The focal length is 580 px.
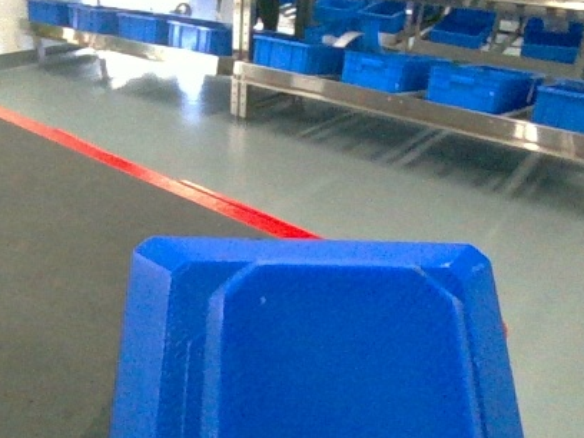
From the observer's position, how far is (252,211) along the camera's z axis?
641mm

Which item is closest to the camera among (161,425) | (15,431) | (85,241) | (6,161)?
(161,425)

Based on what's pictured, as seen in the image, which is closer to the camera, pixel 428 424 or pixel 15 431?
pixel 428 424

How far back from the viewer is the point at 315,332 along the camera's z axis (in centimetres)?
6.5

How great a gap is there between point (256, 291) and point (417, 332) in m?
0.019

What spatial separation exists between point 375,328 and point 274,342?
0.012 m

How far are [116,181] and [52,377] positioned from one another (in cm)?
34.5

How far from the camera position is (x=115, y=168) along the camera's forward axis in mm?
717

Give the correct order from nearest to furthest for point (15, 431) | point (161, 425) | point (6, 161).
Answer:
1. point (161, 425)
2. point (15, 431)
3. point (6, 161)

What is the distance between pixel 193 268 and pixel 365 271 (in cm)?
2.0

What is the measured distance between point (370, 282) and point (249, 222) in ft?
1.810

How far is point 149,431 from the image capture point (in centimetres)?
6.0

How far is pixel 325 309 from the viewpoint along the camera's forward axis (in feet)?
0.217

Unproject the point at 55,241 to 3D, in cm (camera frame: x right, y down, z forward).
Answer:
(-23.0, 2.1, 54.6)

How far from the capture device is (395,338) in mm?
67

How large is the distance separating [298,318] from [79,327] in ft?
1.326

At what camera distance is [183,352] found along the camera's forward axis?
63 mm

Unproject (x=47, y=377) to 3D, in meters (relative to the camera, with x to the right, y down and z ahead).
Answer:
(-0.166, 0.108, 0.375)

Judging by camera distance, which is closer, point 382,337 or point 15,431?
point 382,337

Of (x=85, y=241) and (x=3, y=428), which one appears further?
(x=85, y=241)

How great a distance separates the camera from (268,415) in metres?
0.061

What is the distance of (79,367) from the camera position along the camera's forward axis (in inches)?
15.25

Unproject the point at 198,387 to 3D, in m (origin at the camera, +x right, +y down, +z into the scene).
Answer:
(-0.010, 0.018, 0.062)
